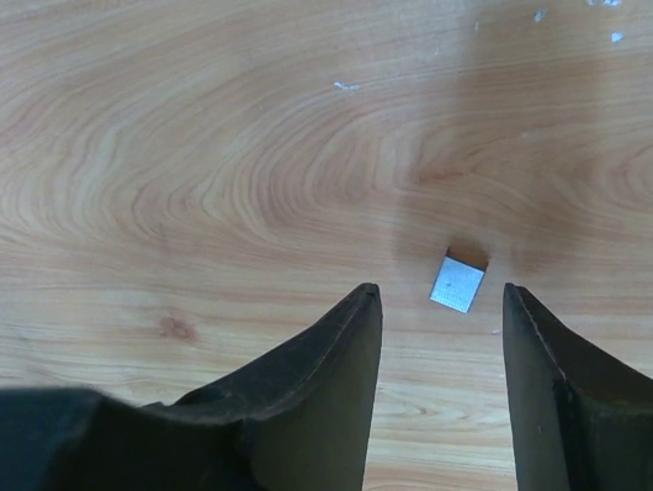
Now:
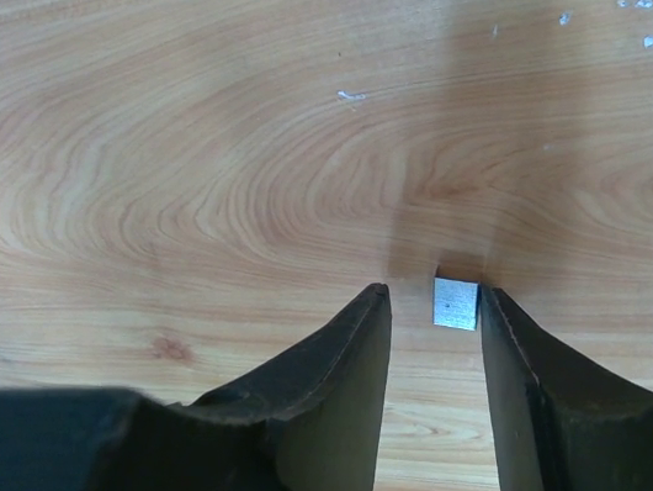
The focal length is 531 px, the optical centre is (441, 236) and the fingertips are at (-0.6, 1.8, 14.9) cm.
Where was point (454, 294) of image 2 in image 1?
[443, 276]
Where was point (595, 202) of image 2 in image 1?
[570, 188]
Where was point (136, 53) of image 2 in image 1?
[151, 46]
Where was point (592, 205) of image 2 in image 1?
[567, 190]
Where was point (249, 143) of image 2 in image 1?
[253, 130]
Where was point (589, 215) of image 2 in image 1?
[565, 199]
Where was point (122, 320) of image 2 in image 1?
[132, 299]
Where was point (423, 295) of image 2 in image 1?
[414, 277]
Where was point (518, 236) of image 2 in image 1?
[498, 219]
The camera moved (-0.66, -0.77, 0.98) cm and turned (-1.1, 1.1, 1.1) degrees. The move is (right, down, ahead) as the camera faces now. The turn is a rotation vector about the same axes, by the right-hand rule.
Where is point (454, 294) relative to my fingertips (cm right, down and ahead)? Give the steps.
In image 1: (443, 276)
Lens distortion: small
Corrected for the turn = (443, 276) rotated by (1.1, -1.1, -1.1) degrees = (433, 266)
Shift in y = 266 - 294 = -28 px
Pixels from centre = 266 - 236 = 30 px
Depth = (focal length × move down - pixels from centre × move ahead) / shift = (531 × (-0.77) - 30 × 0.98) / (-28) = (-408.87 - 29.4) / (-28) = -438.27 / (-28) = 15.7 cm
Right of the camera = (x - centre x) × depth / focal length = (454 - 441) × 15.7 / 531 = 0.4 cm
Down from the camera = (y - centre y) × depth / focal length = (294 - 236) × 15.7 / 531 = 1.7 cm
Offset = (right, down, depth) - fingertips = (0.4, 1.7, 15.7) - (-0.6, 1.8, 14.9) = (1.0, -0.1, 0.8) cm
Would the fingertips close on that exact spot? maybe
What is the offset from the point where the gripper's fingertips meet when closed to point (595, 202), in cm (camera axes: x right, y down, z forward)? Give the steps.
In image 1: (570, 188)
Lens distortion: small
Corrected for the turn = (570, 188) rotated by (1.1, -1.1, -1.1) degrees = (558, 176)
Shift in x = 558 - 595 = -37 px
Pixels from centre = 558 - 441 = 117 px
Depth = (focal length × move right - pixels from centre × move ahead) / shift = (531 × (-0.66) - 117 × 0.98) / (-37) = (-350.46 - 114.66) / (-37) = -465.12 / (-37) = 12.6 cm
Right of the camera = (x - centre x) × depth / focal length = (595 - 441) × 12.6 / 531 = 3.7 cm
Down from the camera = (y - centre y) × depth / focal length = (202 - 236) × 12.6 / 531 = -0.8 cm
Offset = (right, down, depth) - fingertips = (3.7, -0.8, 12.6) - (-0.6, 1.8, 14.9) = (4.3, -2.6, -2.3) cm
Would the fingertips close on that exact spot? no
